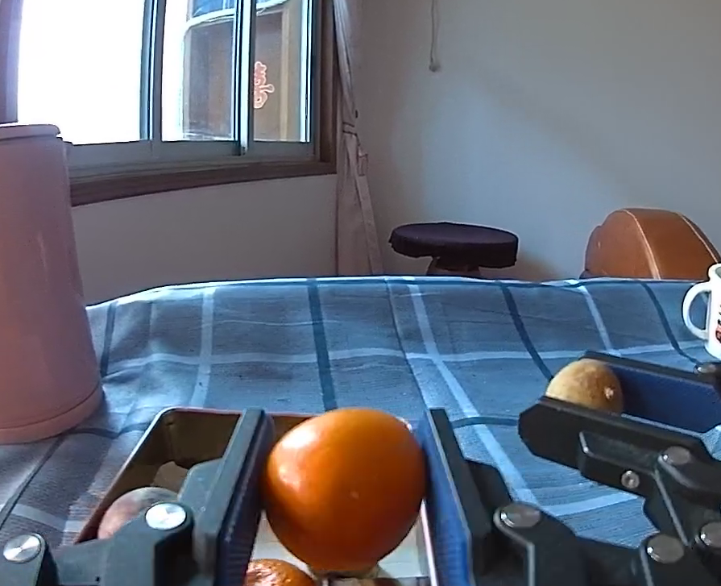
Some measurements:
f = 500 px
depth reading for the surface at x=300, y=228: 225.0 cm
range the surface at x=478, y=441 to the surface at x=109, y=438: 26.3 cm
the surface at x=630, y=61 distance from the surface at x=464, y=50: 90.5 cm
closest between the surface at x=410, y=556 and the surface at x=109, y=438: The surface at x=410, y=556
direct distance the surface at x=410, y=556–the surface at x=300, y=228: 209.3 cm
